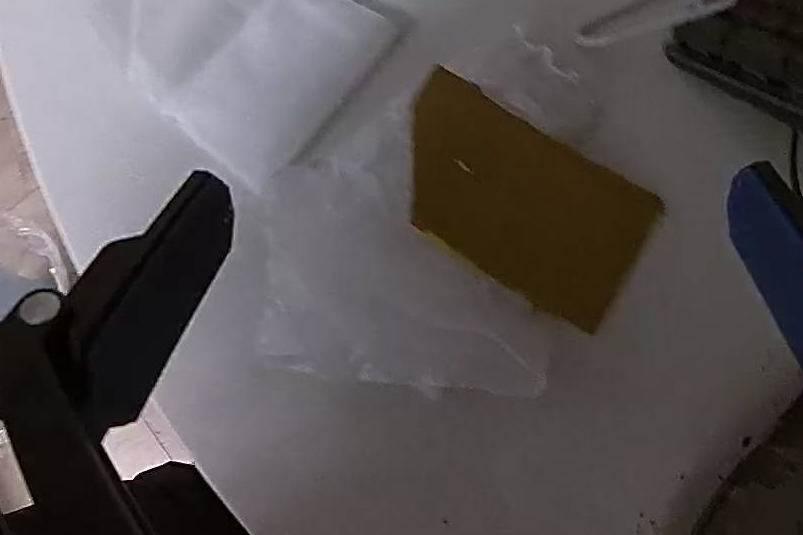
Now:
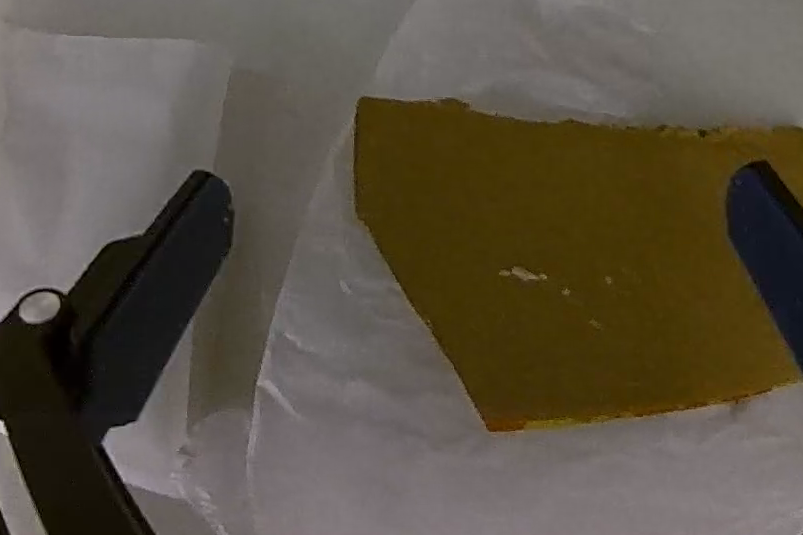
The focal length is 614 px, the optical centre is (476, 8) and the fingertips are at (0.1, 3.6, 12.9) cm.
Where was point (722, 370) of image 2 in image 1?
[527, 273]
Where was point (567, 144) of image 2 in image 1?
[517, 128]
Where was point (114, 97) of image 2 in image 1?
[333, 21]
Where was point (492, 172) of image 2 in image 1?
[472, 117]
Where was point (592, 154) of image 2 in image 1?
[521, 135]
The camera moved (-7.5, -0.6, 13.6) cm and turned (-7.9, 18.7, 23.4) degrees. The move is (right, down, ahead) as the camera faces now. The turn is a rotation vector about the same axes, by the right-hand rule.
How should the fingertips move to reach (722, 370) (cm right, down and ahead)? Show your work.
Match in image 1: (527, 273)
Lens distortion: too large to triangulate
Depth by eye ≈ 11.0 cm
Right of the camera ≈ 5.4 cm
Down from the camera ≈ 8.0 cm
Offset = (right, down, depth) - fingertips = (5.4, 8.0, 11.0) - (0.1, 3.6, 12.9) = (5.3, 4.4, -1.9) cm
Between the fingers? no
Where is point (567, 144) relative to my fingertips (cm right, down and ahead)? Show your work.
Match in image 1: (517, 128)
Lens distortion: small
Corrected for the turn = (517, 128) rotated by (7.9, -18.7, -23.4) degrees = (347, 60)
Parallax in x = 347 - 567 = -220 px
Pixels from centre = 347 - 476 = -129 px
Depth = (focal length · move right - pixels from centre · move ahead) / parallax = (614 · (-7.5) - (-129) · 13.6) / (-220) = (-4605 - (-1754.4)) / (-220) = -2850.6 / (-220) = 13.0 cm
Right of the camera = (x - centre x) · depth / focal length = (567 - 476) · 13.0 / 614 = 1.9 cm
Down from the camera = (y - centre y) · depth / focal length = (144 - 8) · 13.0 / 614 = 2.9 cm
Offset = (right, down, depth) - fingertips = (1.9, 2.9, 13.0) - (0.1, 3.6, 12.9) = (1.8, -0.7, 0.1) cm
Between the fingers? yes
